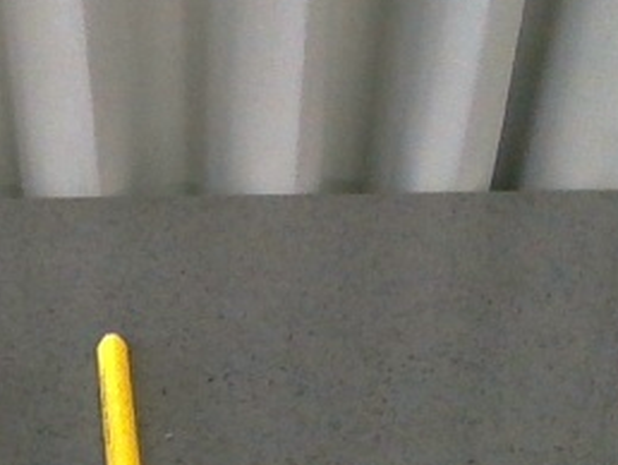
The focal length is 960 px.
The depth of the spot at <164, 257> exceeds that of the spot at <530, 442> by 10.2 centimeters.
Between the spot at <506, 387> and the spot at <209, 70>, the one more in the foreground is the spot at <506, 387>.
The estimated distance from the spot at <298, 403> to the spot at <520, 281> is 17.7 centimeters.
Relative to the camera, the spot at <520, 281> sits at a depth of 60.6 centimeters.
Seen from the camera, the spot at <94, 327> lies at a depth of 53.8 centimeters.
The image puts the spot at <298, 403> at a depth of 50.2 centimeters.
